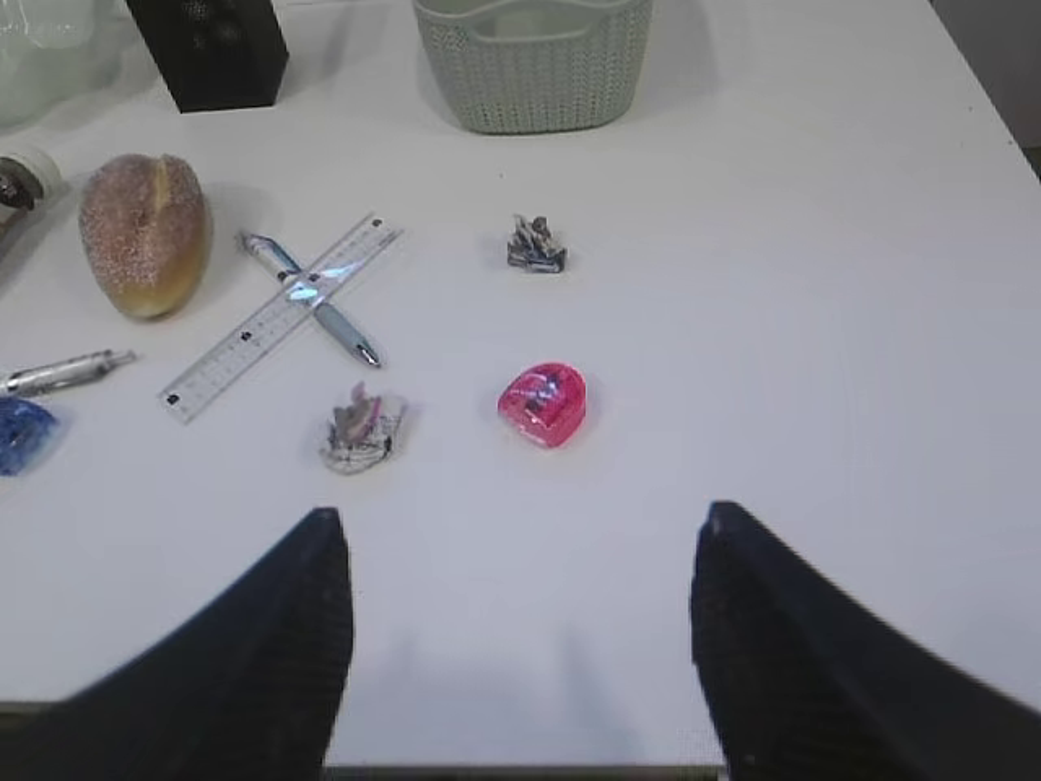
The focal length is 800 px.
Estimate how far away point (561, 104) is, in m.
0.513
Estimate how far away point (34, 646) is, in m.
0.346
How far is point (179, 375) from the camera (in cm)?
43.1
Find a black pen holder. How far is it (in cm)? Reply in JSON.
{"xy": [218, 49], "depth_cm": 55.5}
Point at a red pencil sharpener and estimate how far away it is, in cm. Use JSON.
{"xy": [544, 402], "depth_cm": 38.0}
